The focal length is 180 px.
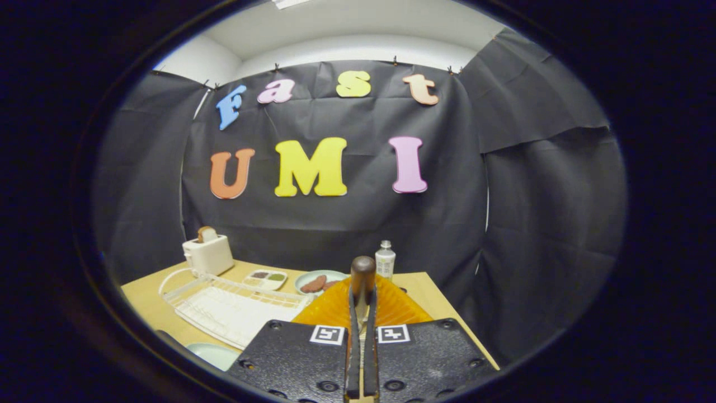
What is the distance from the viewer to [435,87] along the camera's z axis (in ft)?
2.622

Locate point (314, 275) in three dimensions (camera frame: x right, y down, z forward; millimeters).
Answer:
(-194, 314, 649)

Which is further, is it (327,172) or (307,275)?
(327,172)

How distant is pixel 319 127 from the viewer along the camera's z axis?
0.795m

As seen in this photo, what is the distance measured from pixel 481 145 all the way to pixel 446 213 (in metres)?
0.486

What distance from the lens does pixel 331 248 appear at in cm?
80.5

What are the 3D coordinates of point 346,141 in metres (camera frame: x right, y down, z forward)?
(-0.079, -0.352, 0.805)

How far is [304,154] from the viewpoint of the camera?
796 millimetres

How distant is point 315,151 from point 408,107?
0.558m

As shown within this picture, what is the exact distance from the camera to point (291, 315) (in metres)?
0.371

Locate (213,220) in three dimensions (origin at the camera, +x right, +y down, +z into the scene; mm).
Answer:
(-852, 97, 759)

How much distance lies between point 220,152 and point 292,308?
98.6cm

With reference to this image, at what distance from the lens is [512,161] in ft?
1.914

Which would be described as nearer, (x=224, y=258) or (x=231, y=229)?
(x=224, y=258)

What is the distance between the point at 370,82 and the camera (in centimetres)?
80.0

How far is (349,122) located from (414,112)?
14.09 inches

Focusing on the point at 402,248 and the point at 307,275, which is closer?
the point at 307,275

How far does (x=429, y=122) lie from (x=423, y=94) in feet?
0.779

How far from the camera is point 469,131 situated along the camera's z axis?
2.596 feet

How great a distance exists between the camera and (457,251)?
81.1 cm

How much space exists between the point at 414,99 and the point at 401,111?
13.6cm
